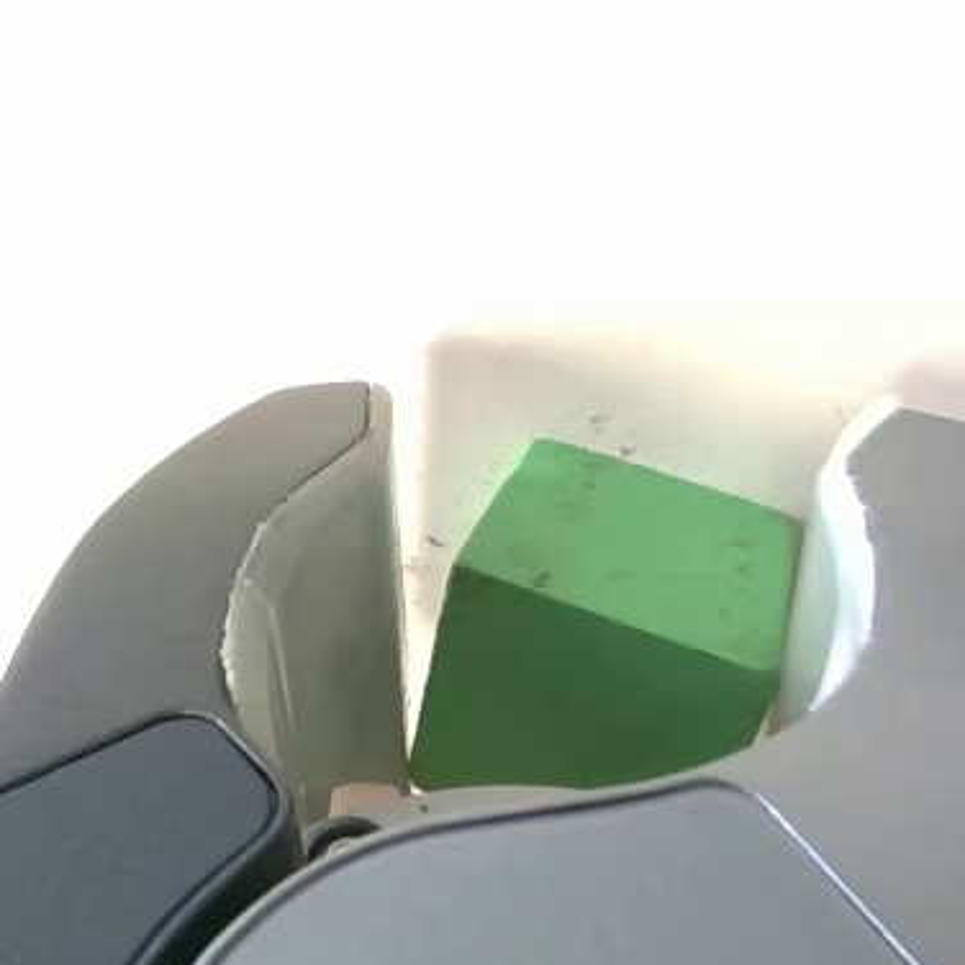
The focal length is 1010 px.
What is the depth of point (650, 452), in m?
0.150
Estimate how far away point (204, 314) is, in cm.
17.0
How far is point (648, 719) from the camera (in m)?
0.118
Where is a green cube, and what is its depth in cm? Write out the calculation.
Location: (614, 614)
Edge pixels: (445, 605), (779, 674)
Span in the image = sqrt((779 - 445)^2 + (674 - 605)^2) = 341 px
Actual span ≈ 3.9 cm
Distance = focal length * actual span / span in the image = 1010 * 3.9 / 341 = 11.6 cm
